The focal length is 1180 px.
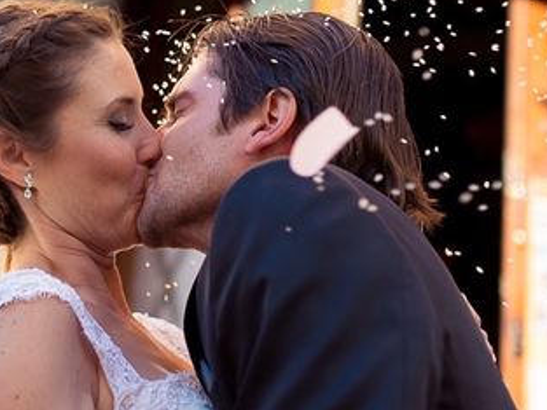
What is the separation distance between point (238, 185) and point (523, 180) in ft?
9.17

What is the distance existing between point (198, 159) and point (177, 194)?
6 centimetres

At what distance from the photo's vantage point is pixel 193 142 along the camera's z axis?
5.33 feet

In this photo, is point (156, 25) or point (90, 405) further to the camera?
point (156, 25)

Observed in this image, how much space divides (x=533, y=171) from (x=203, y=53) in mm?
2372

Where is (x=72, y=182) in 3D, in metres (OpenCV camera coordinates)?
(-0.31, -0.04, 1.83)

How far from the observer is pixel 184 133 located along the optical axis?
164 centimetres

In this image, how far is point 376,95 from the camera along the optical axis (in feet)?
5.23

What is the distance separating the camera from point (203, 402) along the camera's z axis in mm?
1614

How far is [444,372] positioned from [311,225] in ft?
0.64

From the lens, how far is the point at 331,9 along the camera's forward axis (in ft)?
12.0

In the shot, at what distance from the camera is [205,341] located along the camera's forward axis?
1.30 m

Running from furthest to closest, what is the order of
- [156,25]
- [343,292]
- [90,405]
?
[156,25]
[90,405]
[343,292]

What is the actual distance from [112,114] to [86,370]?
1.54 feet

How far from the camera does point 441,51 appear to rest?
5.76 metres

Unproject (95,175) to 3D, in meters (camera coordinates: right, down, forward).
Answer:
(-0.28, -0.05, 1.82)

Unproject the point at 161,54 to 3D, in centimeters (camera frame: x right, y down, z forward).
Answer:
(-49, -66, 515)

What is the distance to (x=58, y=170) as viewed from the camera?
72.4 inches

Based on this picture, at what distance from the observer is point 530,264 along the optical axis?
3745 mm

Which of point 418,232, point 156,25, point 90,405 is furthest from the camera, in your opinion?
point 156,25

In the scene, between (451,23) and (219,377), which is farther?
(451,23)

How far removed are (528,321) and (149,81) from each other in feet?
5.19

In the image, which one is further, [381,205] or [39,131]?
[39,131]
